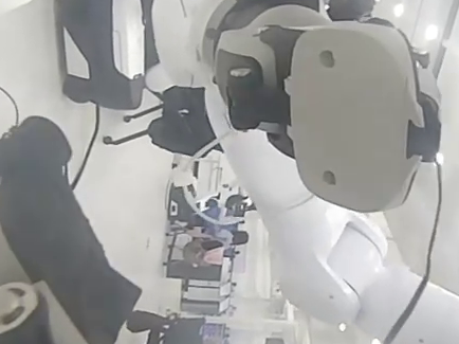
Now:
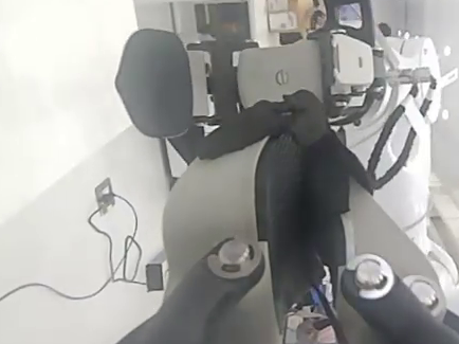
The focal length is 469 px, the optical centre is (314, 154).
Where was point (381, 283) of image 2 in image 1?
moved
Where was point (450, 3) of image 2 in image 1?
out of view
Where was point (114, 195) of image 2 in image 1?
out of view
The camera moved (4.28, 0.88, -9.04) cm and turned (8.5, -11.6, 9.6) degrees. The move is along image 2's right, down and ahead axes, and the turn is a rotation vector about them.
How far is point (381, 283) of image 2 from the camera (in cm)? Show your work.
In image 1: it moved, so can't triangulate
Estimated depth ≈ 8.9 cm
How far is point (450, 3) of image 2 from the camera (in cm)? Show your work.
In image 1: out of view, so can't triangulate
Estimated depth ≈ 678.1 cm
